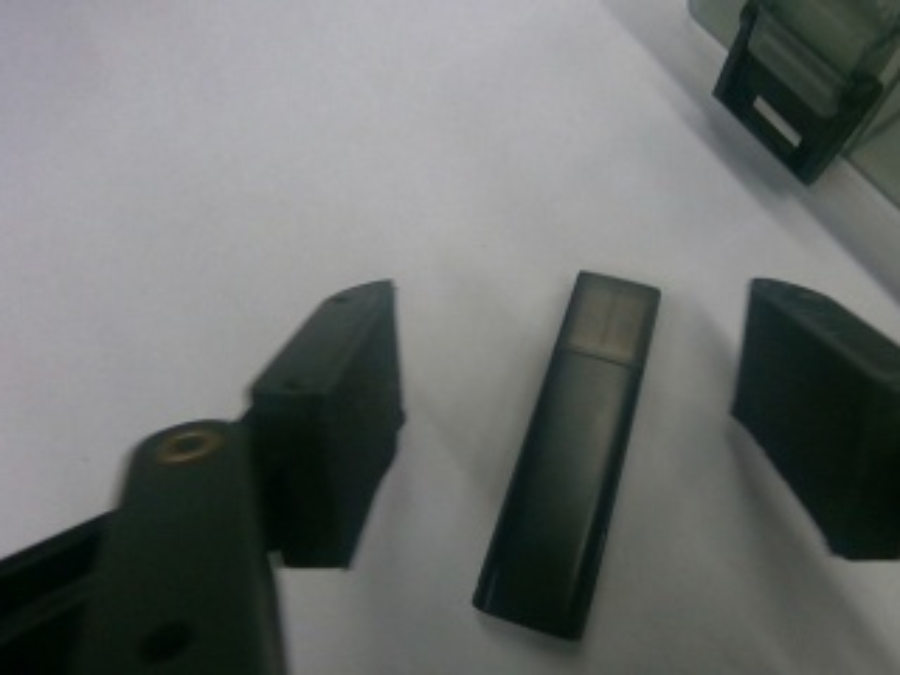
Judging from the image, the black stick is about 6 centimetres long.
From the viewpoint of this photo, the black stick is 10 centimetres away.
